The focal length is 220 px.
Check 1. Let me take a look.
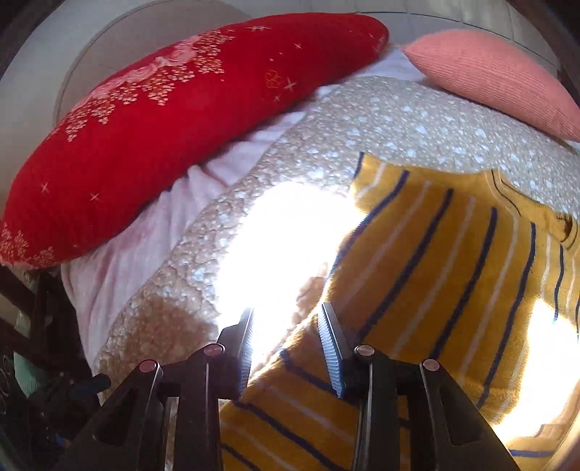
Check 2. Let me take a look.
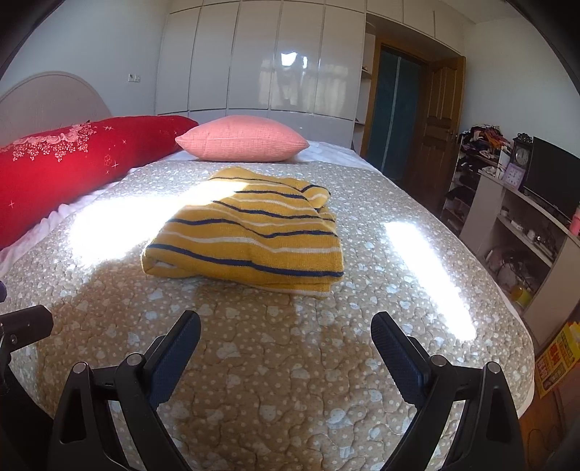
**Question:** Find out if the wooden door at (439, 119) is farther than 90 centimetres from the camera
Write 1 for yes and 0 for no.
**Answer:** 1

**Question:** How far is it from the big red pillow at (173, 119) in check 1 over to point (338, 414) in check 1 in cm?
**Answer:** 35.2

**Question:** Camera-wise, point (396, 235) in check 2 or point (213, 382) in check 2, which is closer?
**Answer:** point (213, 382) in check 2

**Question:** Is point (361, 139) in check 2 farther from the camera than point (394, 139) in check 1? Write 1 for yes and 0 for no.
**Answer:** 1

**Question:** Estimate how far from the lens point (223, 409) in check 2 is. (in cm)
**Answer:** 12.0

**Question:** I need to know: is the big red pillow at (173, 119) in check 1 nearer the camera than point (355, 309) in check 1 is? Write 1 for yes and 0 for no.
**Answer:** 0

